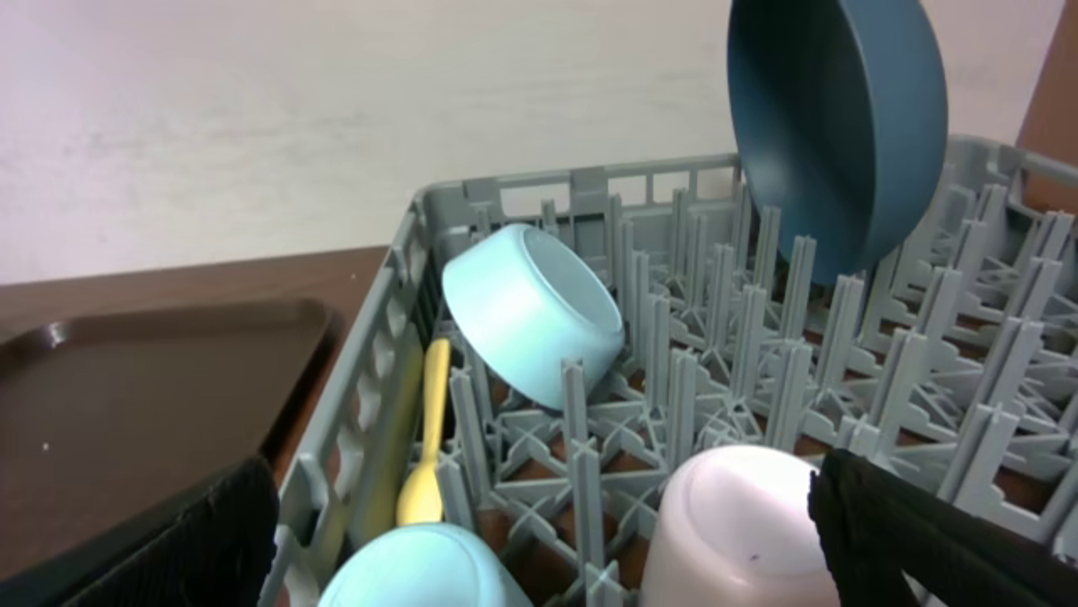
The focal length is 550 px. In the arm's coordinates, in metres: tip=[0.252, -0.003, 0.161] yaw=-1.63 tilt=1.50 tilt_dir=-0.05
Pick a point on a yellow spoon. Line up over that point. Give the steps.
Yellow spoon: at (421, 496)
Where the gripper would land: below the picture
Error right in the picture: about -0.076 m
Error up in the picture: about 0.132 m
Picture right, in the arm's axes = (cos(yaw), sin(yaw)) = (cos(-1.63), sin(-1.63)) = (-0.059, -0.998)
Picture up, in the arm's axes = (-sin(yaw), cos(yaw)) = (0.998, -0.059)
Move = error right * picture right + error up * picture up = -0.076 * (-0.059, -0.998) + 0.132 * (0.998, -0.059) = (0.136, 0.068) m
New position = tip + move = (0.252, -0.003) + (0.136, 0.068) = (0.388, 0.065) m
Length of the move = sqrt(0.136^2 + 0.068^2) = 0.152 m
Lined up already (within 0.02 m)? 0.152 >= 0.02, so no
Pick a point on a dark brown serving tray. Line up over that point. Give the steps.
Dark brown serving tray: at (147, 395)
Where the gripper would land: below the picture
Error right in the picture: about -0.319 m
Error up in the picture: about 0.261 m
Picture right, in the arm's axes = (cos(yaw), sin(yaw)) = (cos(-1.63), sin(-1.63)) = (-0.059, -0.998)
Picture up, in the arm's axes = (-sin(yaw), cos(yaw)) = (0.998, -0.059)
Move = error right * picture right + error up * picture up = -0.319 * (-0.059, -0.998) + 0.261 * (0.998, -0.059) = (0.279, 0.303) m
New position = tip + move = (0.252, -0.003) + (0.279, 0.303) = (0.531, 0.300) m
Length of the move = sqrt(0.279^2 + 0.303^2) = 0.412 m
Lined up already (within 0.02 m)? 0.412 >= 0.02, so no
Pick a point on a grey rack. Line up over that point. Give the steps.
Grey rack: at (907, 365)
Where the gripper would land: below the picture
Error right in the picture: about 0.165 m
Error up in the picture: about 0.145 m
Picture right, in the arm's axes = (cos(yaw), sin(yaw)) = (cos(-1.63), sin(-1.63)) = (-0.059, -0.998)
Picture up, in the arm's axes = (-sin(yaw), cos(yaw)) = (0.998, -0.059)
Move = error right * picture right + error up * picture up = 0.165 * (-0.059, -0.998) + 0.145 * (0.998, -0.059) = (0.135, -0.173) m
New position = tip + move = (0.252, -0.003) + (0.135, -0.173) = (0.387, -0.176) m
Length of the move = sqrt(0.135^2 + (-0.173)^2) = 0.219 m
Lined up already (within 0.02 m)? 0.219 >= 0.02, so no
